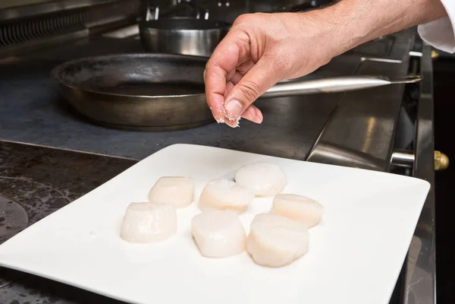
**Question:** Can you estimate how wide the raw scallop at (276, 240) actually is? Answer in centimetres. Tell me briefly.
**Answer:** From the image, the width of the raw scallop at (276, 240) is estimated at 4.3 cm.

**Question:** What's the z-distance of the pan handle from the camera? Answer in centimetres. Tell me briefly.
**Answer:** The pan handle lies at roughly 85.2 cm from the camera.

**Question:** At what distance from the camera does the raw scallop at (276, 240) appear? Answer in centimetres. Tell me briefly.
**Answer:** Along the camera's viewing axis, the raw scallop at (276, 240) is 63.9 cm out.

